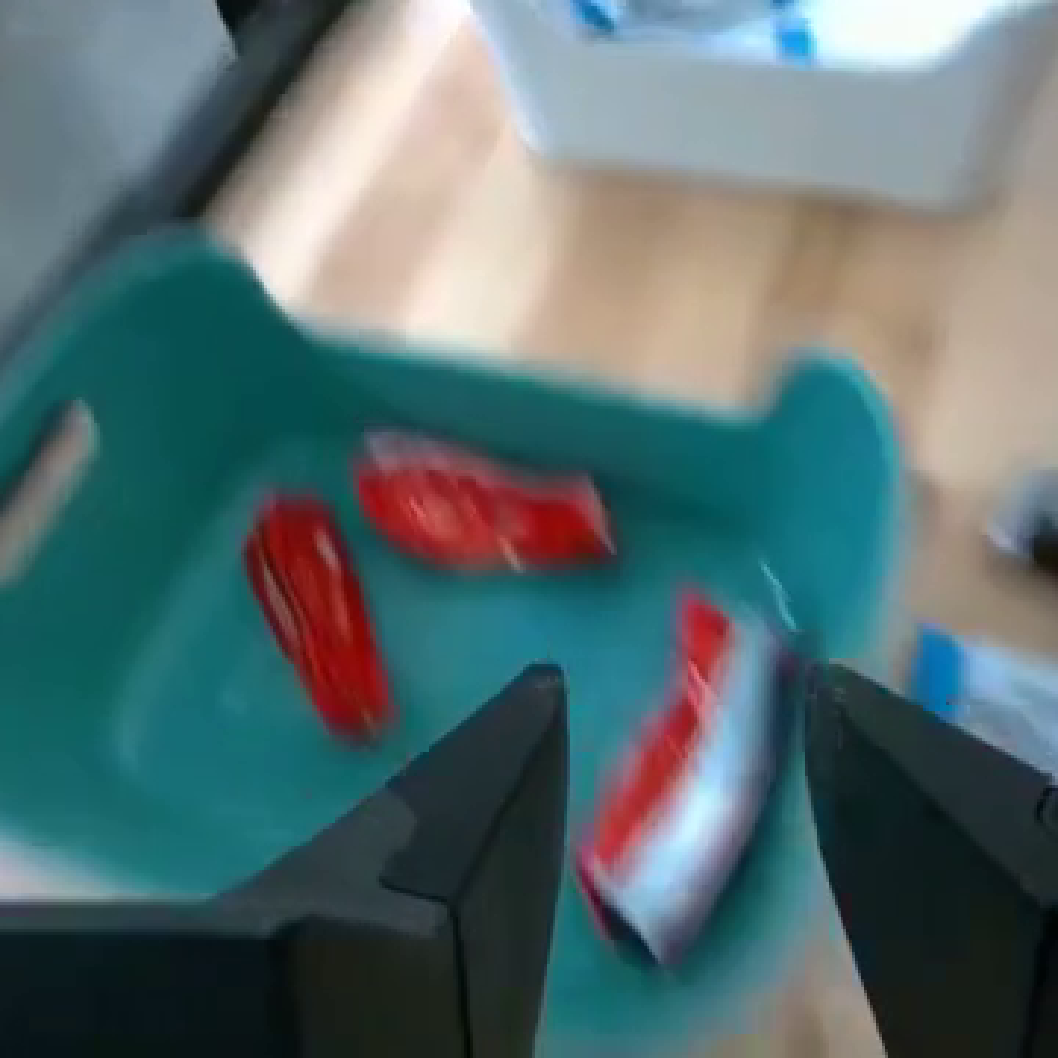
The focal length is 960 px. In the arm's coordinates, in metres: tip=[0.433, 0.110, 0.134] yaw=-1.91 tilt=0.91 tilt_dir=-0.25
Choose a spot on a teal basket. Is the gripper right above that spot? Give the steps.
Teal basket: at (4, 636)
Spot straight below the gripper: (714, 899)
Offset right in the image ≈ -0.166 m
Offset up in the image ≈ 0.058 m
Image right, in the arm's axes = (cos(yaw), sin(yaw)) = (cos(-1.91), sin(-1.91)) = (-0.333, -0.943)
Image up, in the arm's axes = (-sin(yaw), cos(yaw)) = (0.943, -0.333)
Move = offset right * image right + offset up * image up = -0.166 * (-0.333, -0.943) + 0.058 * (0.943, -0.333) = (0.110, 0.137) m
Target = tip + move = (0.433, 0.110) + (0.110, 0.137) = (0.543, 0.247) m
Distance to move = sqrt(0.110^2 + 0.137^2) = 0.176 m
Lined up (within 0.02 m)? 0.176 >= 0.02, so no
